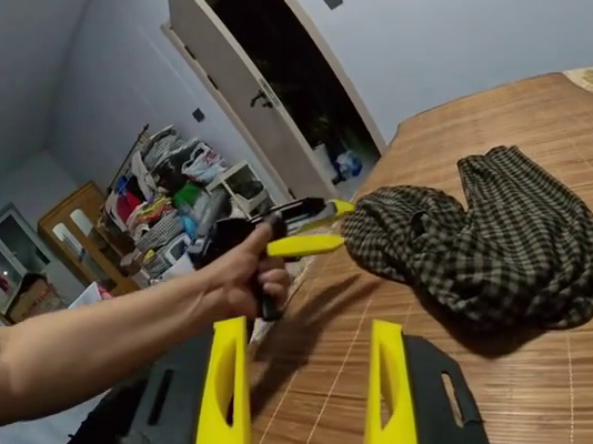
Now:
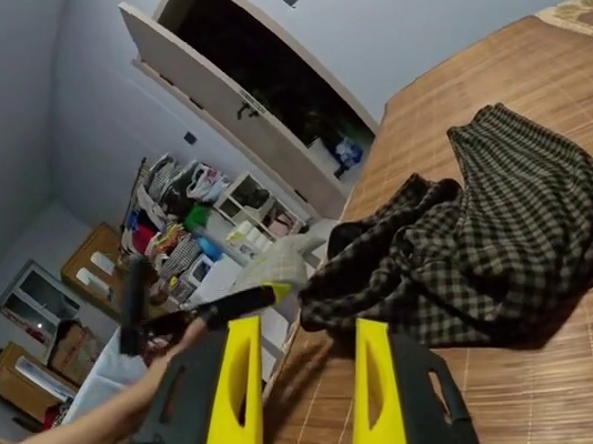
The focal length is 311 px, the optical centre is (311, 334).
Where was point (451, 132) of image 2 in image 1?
[462, 162]
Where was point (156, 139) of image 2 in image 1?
[163, 108]
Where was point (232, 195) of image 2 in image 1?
[226, 181]
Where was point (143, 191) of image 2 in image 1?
[139, 158]
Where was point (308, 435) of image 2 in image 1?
[276, 428]
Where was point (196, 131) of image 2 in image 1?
[205, 109]
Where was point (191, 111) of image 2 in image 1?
[205, 88]
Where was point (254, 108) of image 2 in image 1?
[270, 99]
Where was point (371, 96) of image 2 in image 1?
[382, 115]
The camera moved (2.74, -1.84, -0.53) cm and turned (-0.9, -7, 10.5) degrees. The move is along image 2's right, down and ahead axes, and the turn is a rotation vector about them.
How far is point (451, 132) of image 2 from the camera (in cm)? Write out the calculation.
Same point in image 1: (462, 162)
Lens distortion: too large to triangulate
Estimated depth ~ 55.8 cm
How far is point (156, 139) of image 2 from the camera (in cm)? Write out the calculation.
Same point in image 1: (163, 108)
Lens distortion: too large to triangulate
Estimated depth ~ 255.6 cm
